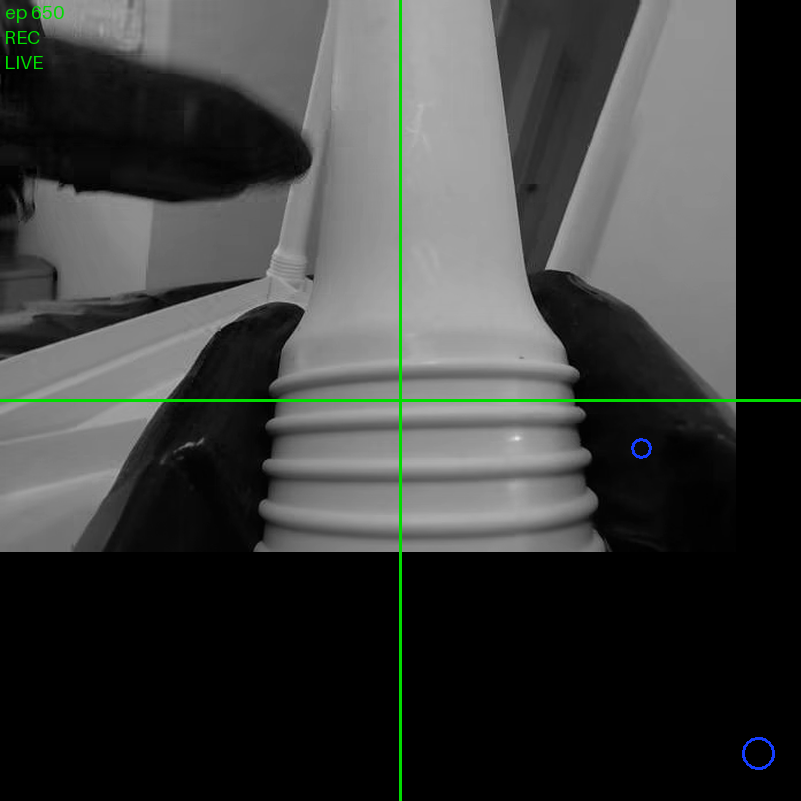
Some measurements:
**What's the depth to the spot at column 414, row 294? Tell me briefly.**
Maybe 0.064 meters.

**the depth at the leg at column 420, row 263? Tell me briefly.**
It's 0.065 meters away.

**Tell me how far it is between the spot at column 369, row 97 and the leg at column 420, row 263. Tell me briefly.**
Roughly 0.028 meters.

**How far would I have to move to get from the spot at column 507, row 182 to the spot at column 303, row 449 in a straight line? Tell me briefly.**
It comes to 0.050 meters.

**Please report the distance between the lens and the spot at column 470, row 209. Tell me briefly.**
It's 0.068 meters away.

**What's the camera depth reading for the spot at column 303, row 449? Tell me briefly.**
Depth: 0.061 meters.

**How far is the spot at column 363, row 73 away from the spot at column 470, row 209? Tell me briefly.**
Roughly 0.028 meters.

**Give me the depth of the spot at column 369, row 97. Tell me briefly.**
The spot at column 369, row 97 sits about 0.073 meters away.

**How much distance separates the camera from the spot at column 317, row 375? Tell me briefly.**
The depth is 0.061 meters.

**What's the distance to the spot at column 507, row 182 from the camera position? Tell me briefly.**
Estimated at 0.073 meters.

